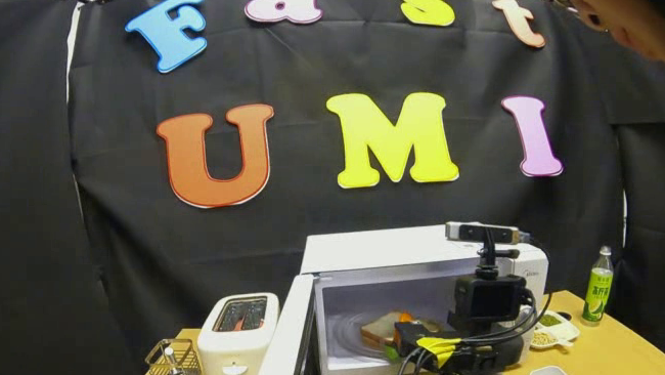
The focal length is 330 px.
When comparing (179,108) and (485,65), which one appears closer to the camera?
(179,108)

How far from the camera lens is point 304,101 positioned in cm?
82.8

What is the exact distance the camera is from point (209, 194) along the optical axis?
765mm

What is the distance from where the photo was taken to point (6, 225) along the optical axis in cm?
43.1

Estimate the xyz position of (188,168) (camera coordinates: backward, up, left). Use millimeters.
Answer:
(-759, 66, 351)

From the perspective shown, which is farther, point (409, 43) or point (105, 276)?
point (409, 43)

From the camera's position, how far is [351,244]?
1.913ft

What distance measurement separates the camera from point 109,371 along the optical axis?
1.884 feet

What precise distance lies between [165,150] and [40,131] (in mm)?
344

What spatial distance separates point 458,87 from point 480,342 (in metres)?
0.826

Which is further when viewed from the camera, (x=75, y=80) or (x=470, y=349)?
(x=75, y=80)

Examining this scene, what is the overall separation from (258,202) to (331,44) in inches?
21.25

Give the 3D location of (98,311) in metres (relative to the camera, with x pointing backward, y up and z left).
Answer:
(-0.612, -0.326, 0.590)

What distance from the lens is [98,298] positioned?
2.052 feet

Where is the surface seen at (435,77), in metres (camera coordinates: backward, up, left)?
(-0.881, 0.377, -0.302)

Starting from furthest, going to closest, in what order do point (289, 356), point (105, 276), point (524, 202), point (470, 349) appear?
point (524, 202), point (105, 276), point (470, 349), point (289, 356)

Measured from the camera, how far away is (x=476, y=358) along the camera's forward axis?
0.871 ft

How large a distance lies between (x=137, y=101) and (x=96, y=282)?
55.1 cm

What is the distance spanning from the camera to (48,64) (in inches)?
22.34

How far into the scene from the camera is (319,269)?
0.430 metres

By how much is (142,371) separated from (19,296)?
1.493 feet

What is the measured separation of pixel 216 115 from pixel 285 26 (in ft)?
1.185

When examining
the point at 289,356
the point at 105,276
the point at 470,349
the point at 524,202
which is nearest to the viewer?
the point at 289,356
